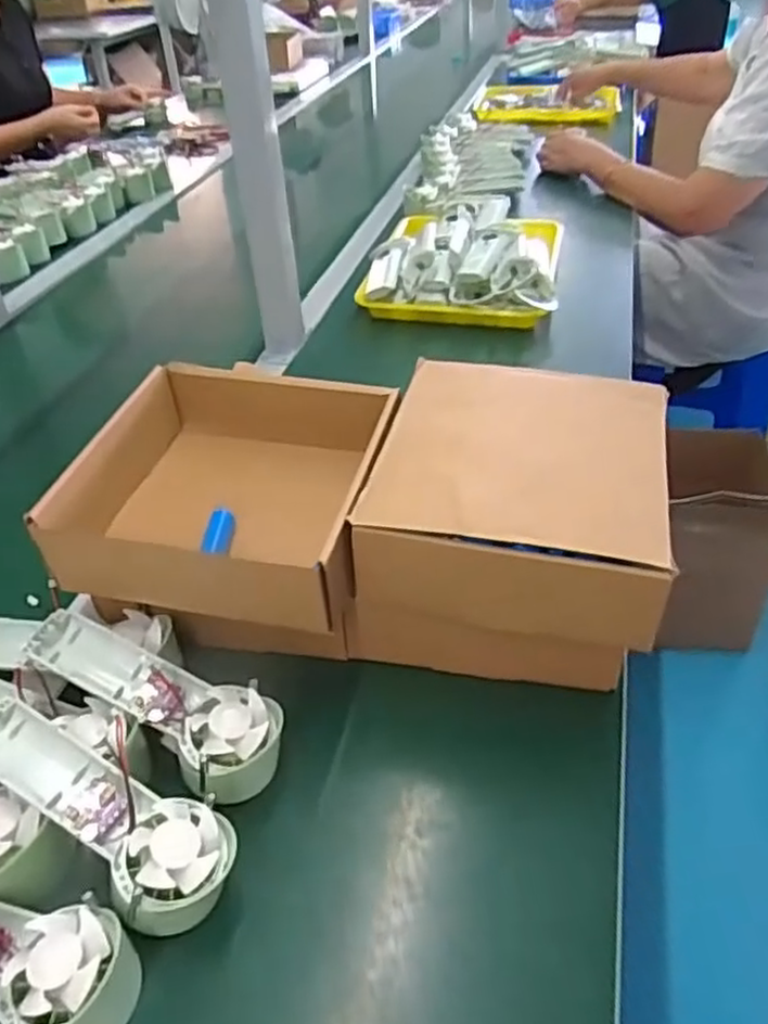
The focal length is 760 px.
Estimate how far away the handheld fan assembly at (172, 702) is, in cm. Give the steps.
Opposite edges: (57, 609), (271, 782)
Real size ≈ 17.7 cm
Apparent size = √((271 − 57)² + (782 − 609)²) = 275 px
Depth = focal length × real size ÷ apparent size = 760 × 17.7 ÷ 275 = 48.9 cm
